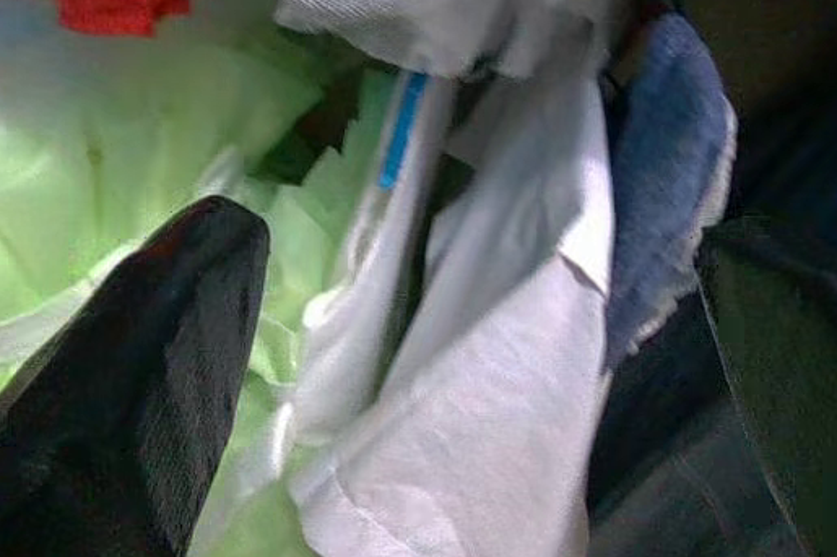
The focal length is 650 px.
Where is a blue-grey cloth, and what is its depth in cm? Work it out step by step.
Position in the image: (672, 122)
Edge pixels: (669, 309), (672, 15)
Size in pixels = √((672 − 669)² + (309 − 15)²) = 294 px
True size ≈ 11.2 cm
Distance from the camera = focal length × true size / size in pixels = 650 × 11.2 / 294 = 24.8 cm
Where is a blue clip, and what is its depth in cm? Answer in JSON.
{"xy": [411, 94], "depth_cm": 27.0}
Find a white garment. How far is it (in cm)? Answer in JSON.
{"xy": [449, 496], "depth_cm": 24.1}
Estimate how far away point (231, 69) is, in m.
0.39
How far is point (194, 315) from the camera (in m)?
0.07
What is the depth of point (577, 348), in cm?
21.2
